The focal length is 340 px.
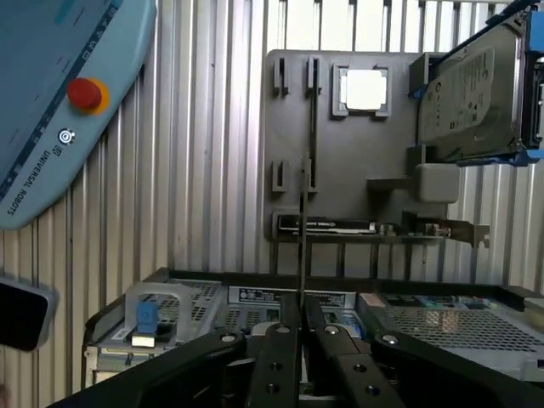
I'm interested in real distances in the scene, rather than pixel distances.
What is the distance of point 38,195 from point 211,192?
181 mm

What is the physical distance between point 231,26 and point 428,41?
8.95 inches

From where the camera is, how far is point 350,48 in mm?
383

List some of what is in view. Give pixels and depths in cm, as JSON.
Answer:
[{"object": "red stop button", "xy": [84, 93], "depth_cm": 32.4}]

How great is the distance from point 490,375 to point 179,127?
36.6 centimetres

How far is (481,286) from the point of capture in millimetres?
377

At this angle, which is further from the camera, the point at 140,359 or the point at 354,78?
the point at 354,78

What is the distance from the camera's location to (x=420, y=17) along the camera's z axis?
381 mm

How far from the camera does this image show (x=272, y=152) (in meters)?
0.380

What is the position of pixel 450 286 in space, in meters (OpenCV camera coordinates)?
(0.204, 0.090, 0.377)

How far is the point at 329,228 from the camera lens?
1.019ft

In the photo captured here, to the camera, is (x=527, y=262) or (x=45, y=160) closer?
(x=45, y=160)

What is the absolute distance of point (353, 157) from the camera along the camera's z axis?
37.9 cm

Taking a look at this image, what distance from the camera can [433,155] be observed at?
339mm

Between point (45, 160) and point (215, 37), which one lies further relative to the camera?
point (215, 37)

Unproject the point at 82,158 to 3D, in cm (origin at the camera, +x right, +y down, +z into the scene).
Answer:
(-20.2, -5.3, 35.4)

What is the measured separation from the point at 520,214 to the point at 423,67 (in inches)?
8.41

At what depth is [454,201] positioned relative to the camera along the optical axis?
0.245m
